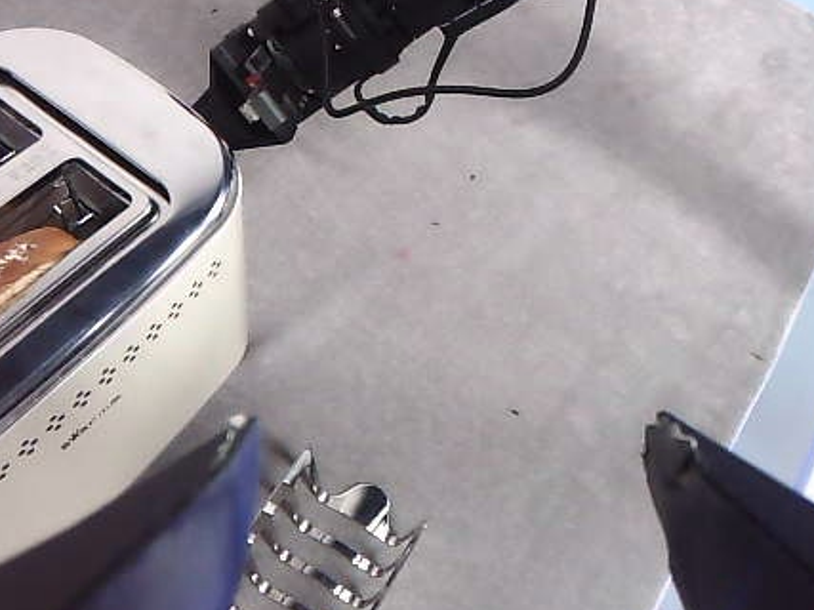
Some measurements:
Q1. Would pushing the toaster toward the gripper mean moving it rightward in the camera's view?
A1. yes

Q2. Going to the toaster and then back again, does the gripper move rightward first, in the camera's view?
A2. no

